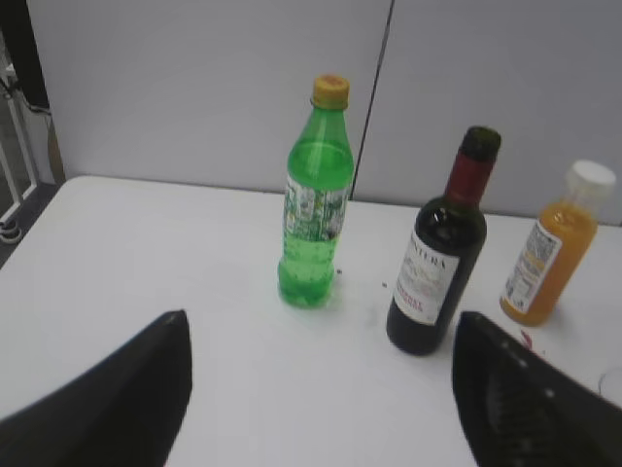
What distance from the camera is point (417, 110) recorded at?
0.617 metres

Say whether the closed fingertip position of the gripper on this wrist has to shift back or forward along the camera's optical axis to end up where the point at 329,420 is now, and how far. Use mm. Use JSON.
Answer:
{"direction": "forward", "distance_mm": 282}

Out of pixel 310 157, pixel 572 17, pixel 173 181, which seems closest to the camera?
pixel 310 157

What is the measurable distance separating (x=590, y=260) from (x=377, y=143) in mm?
327

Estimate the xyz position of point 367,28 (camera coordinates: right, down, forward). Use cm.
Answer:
(6.2, -22.2, 55.6)

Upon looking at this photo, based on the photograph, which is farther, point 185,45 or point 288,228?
point 185,45

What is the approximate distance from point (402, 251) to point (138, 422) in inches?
21.28

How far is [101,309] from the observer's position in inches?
18.51

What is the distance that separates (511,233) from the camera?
0.674m

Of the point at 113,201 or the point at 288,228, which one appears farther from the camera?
the point at 113,201

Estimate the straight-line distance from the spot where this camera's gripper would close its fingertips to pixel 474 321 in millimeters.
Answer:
37

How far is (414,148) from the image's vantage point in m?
0.648

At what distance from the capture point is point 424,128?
63.2 cm

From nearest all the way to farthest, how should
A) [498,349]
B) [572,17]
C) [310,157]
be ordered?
[498,349], [310,157], [572,17]

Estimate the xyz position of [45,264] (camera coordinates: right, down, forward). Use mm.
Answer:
(-286, 47, 513)

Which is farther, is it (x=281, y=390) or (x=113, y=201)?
(x=113, y=201)

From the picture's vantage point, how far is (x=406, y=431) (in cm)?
40.3

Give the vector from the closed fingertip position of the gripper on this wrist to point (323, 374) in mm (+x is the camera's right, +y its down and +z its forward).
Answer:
(6, 109, 320)

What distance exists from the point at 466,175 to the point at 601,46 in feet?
1.169

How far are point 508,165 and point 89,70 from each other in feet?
1.827

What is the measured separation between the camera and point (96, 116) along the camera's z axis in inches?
24.45

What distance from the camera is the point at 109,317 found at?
463 millimetres

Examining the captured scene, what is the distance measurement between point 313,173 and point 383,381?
0.203 m

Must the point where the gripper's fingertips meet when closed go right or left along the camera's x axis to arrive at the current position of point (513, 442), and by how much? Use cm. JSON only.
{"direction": "right", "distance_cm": 3.4}

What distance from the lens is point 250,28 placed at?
55.7 cm

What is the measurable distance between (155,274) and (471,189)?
343 mm

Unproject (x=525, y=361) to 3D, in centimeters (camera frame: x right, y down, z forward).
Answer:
(4.0, 2.7, 9.1)
